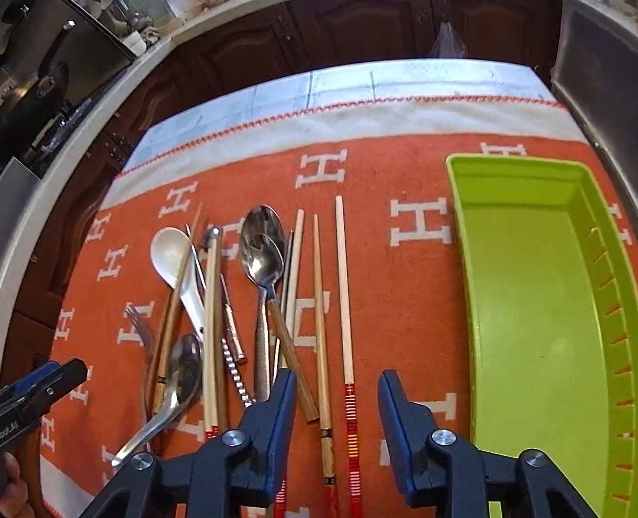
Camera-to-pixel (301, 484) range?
158 millimetres.

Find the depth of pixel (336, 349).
197 millimetres.

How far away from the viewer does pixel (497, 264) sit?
193 millimetres.

